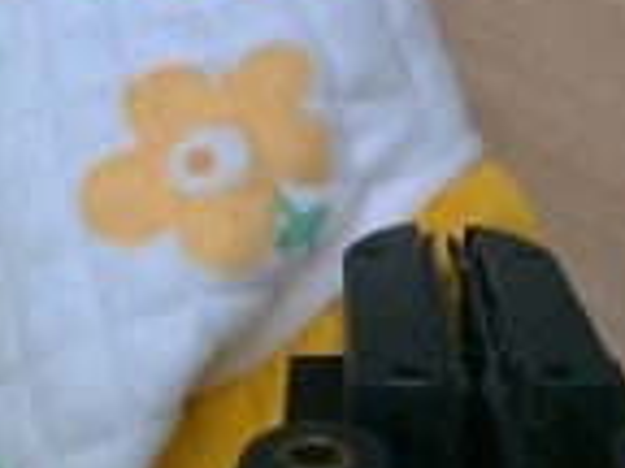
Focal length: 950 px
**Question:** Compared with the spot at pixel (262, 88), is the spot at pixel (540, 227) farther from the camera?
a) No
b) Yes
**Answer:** b) Yes

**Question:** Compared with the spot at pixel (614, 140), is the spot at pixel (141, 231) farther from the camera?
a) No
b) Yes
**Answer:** a) No

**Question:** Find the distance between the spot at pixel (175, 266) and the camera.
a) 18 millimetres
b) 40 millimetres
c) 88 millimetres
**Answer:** c) 88 millimetres

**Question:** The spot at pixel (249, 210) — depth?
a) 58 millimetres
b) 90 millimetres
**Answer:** b) 90 millimetres

